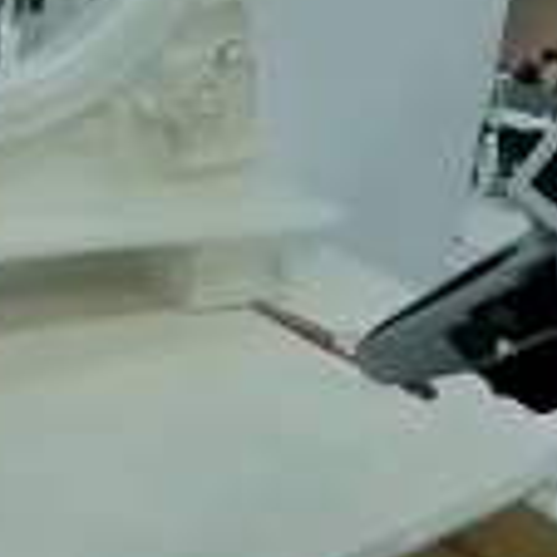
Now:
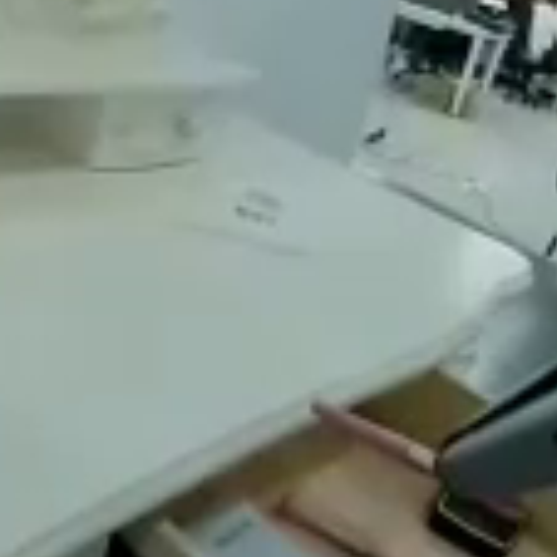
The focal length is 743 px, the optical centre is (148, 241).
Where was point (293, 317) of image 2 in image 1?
[381, 455]
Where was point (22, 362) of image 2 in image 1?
[131, 501]
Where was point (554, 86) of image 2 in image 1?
out of view
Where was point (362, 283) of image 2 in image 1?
[448, 418]
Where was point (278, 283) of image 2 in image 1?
[367, 421]
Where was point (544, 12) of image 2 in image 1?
out of view
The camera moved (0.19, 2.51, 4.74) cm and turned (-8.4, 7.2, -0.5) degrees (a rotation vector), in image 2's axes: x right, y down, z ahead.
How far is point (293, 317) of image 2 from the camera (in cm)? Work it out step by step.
Same point in image 1: (381, 455)
Lens distortion: too large to triangulate
Depth by eye ≈ 49.0 cm
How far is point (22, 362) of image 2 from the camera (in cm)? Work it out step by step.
Same point in image 1: (131, 501)
Lens distortion: too large to triangulate
Depth by eye ≈ 39.8 cm
